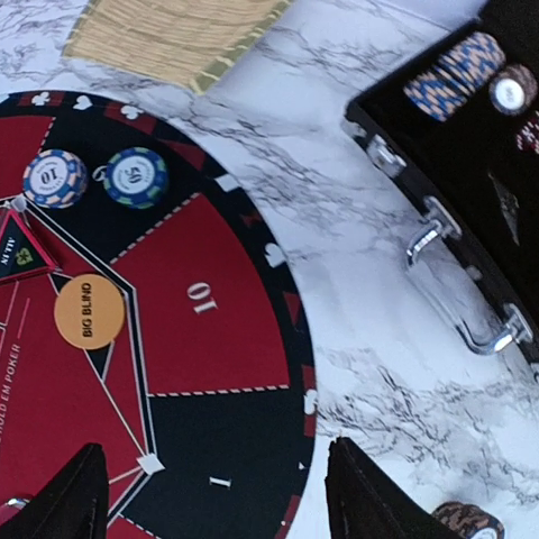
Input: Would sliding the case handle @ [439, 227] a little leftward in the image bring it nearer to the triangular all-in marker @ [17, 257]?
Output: yes
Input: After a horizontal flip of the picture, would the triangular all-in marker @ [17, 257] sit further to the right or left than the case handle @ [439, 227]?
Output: right
